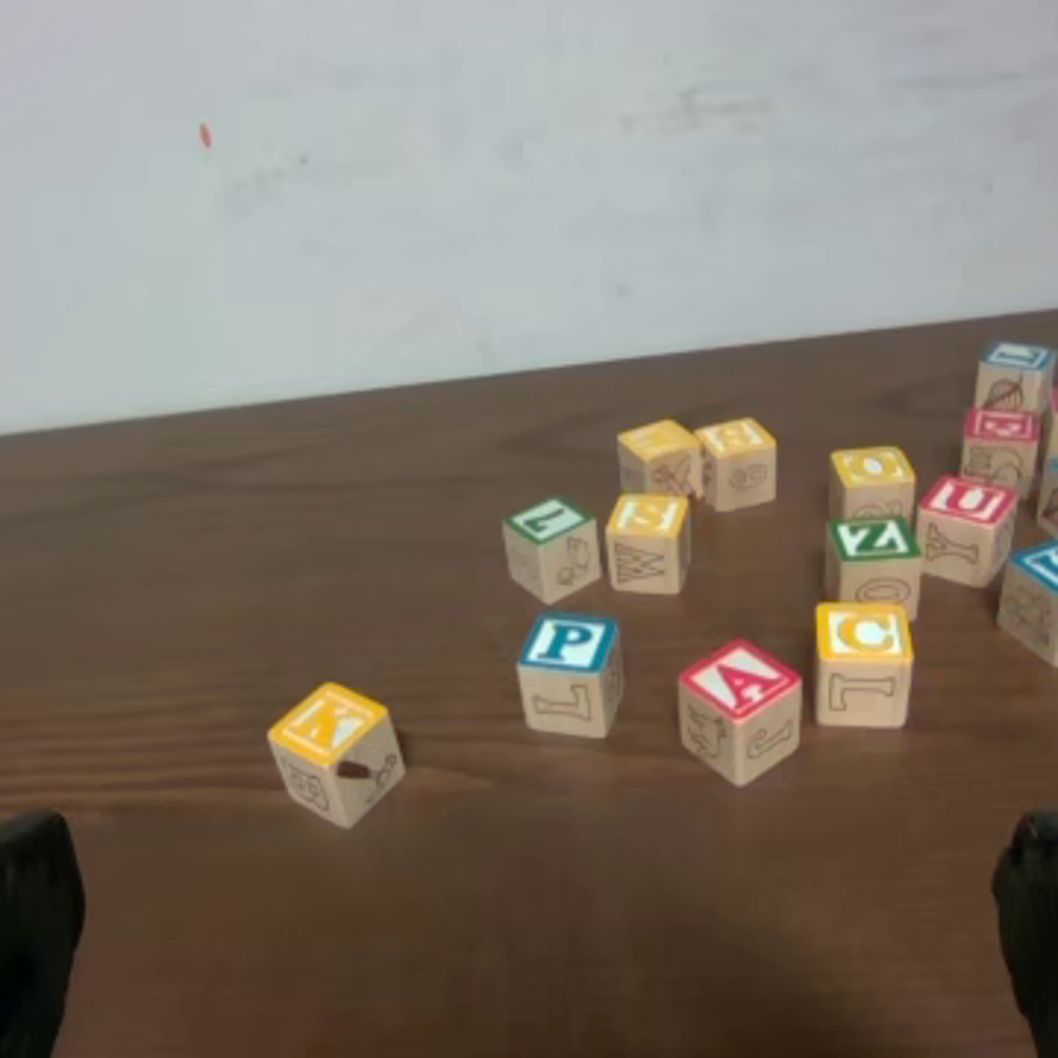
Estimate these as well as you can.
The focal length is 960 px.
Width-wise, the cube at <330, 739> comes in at 4 centimeters.
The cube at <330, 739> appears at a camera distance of 31 centimeters.
